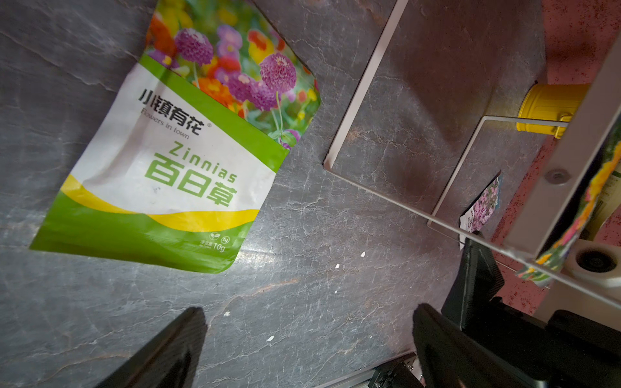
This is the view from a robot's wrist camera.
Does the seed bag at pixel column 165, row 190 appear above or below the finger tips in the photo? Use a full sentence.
In the photo, the seed bag at pixel column 165, row 190 is above the finger tips.

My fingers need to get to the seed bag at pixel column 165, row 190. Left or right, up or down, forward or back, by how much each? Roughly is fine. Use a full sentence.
I can touch the seed bag at pixel column 165, row 190 with my fingertips by moving 10 cm left, 2 cm up and 7 cm forward.

